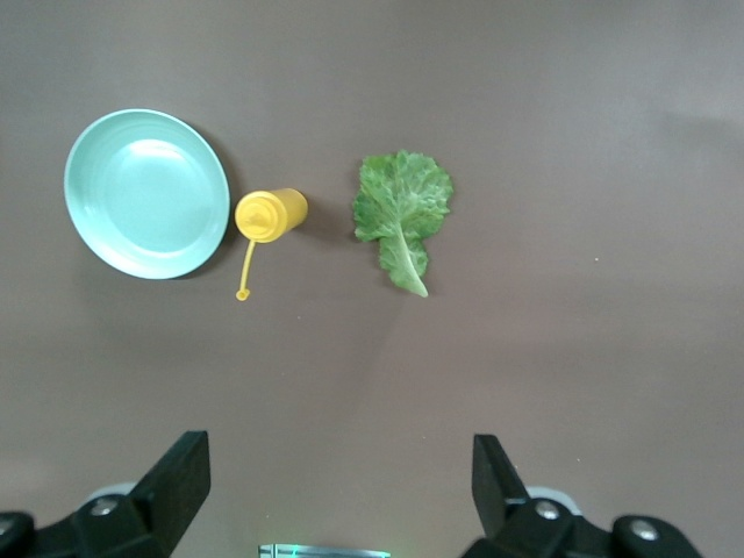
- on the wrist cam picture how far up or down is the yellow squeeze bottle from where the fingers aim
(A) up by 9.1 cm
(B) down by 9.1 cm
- (A)
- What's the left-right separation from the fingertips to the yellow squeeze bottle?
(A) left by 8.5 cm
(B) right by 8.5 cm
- (A)
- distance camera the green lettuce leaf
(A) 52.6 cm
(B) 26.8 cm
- (A)
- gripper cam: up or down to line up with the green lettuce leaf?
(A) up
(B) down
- (A)
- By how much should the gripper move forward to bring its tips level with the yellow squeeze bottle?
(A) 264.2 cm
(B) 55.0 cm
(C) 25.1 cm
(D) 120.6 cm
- (C)
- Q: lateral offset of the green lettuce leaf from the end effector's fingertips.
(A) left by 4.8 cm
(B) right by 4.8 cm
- (B)
